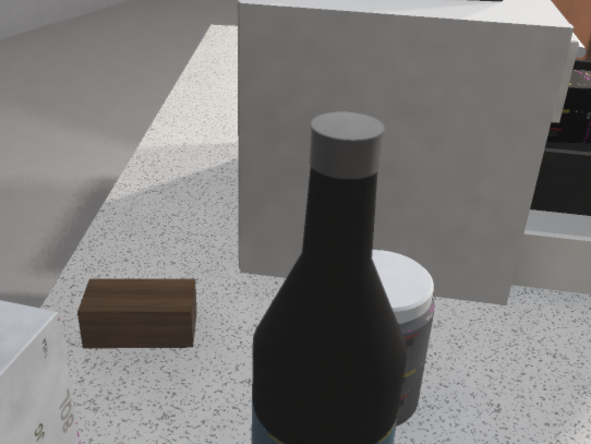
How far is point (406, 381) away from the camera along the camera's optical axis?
1.645 ft

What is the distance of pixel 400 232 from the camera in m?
0.653

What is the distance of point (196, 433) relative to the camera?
51.8 centimetres

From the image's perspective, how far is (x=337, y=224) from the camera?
28.0cm

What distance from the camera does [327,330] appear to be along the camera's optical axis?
295 mm

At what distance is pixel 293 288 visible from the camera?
0.304m

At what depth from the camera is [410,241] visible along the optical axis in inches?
25.83

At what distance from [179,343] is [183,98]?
64.3 centimetres

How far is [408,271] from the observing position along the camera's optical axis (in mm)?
506

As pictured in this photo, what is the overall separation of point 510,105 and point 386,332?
1.108 ft

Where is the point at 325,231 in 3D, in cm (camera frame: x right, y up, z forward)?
(1.3, -0.4, 28.4)

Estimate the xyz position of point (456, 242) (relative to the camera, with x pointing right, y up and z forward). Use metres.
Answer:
(0.155, -0.020, 0.649)

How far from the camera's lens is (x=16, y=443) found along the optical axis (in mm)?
355

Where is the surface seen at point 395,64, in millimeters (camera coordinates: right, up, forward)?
(85, 134, 573)
